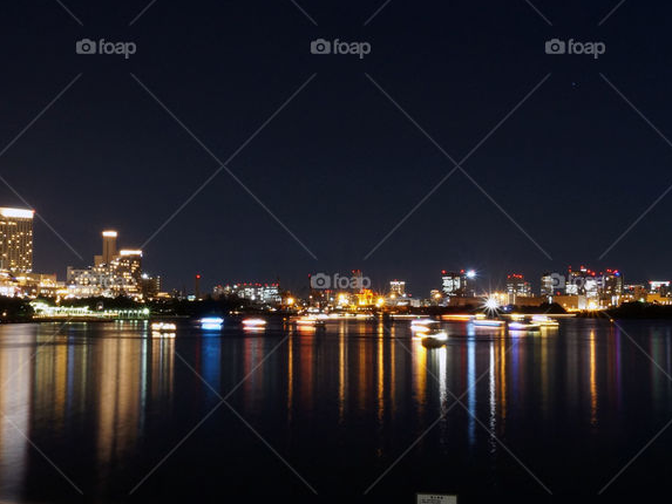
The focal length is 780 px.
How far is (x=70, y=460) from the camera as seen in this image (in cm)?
1824

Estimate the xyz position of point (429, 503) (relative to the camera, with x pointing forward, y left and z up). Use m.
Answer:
(7.41, -0.88, -2.38)

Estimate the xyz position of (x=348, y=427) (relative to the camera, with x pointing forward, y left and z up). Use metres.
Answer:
(23.52, -0.38, -5.28)

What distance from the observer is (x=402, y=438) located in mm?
21571

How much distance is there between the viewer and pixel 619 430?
77.4ft

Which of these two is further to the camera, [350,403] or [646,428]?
[350,403]

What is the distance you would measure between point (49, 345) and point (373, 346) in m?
25.9

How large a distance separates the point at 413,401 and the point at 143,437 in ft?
36.8

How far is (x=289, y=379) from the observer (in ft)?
122

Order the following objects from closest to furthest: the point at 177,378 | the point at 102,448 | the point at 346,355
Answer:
the point at 102,448 → the point at 177,378 → the point at 346,355

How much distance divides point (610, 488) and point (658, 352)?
44823 mm

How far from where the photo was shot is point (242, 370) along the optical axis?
42138 mm

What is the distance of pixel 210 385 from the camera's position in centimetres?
3503

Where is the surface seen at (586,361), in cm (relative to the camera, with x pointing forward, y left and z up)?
(4837, -1540, -675)

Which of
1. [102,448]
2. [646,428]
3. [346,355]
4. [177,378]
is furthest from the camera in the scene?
[346,355]

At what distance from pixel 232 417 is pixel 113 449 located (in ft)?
19.8

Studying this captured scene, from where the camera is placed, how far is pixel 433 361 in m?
48.1

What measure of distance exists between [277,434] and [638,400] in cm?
1574

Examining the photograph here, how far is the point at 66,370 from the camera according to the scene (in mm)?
39712

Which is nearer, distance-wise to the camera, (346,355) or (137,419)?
(137,419)

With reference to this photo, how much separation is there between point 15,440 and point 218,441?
530cm

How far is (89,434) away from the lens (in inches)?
857

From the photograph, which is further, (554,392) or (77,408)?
(554,392)
